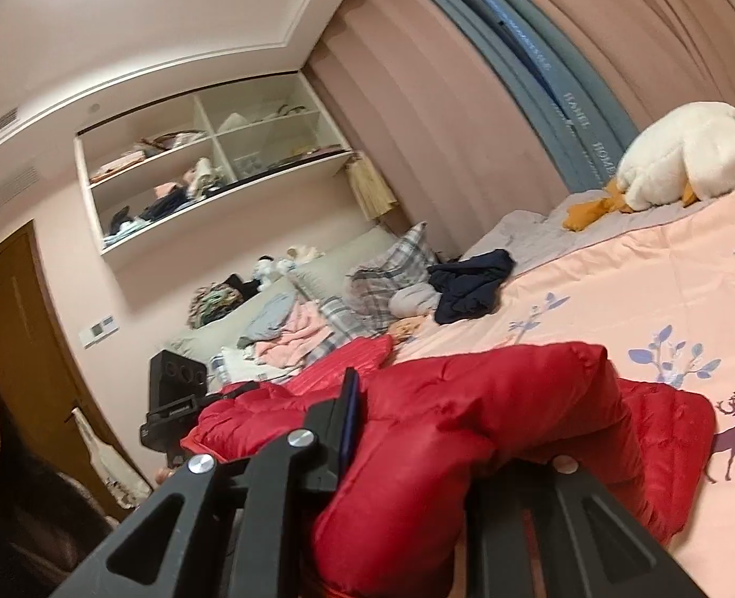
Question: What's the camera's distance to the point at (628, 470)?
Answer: I'd estimate 0.07 meters.

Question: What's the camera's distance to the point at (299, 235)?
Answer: I'd estimate 1.96 meters.

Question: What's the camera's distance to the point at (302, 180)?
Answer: I'd estimate 1.96 meters.

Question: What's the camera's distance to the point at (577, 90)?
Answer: I'd estimate 0.96 meters.

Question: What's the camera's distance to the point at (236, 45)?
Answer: I'd estimate 1.43 meters.

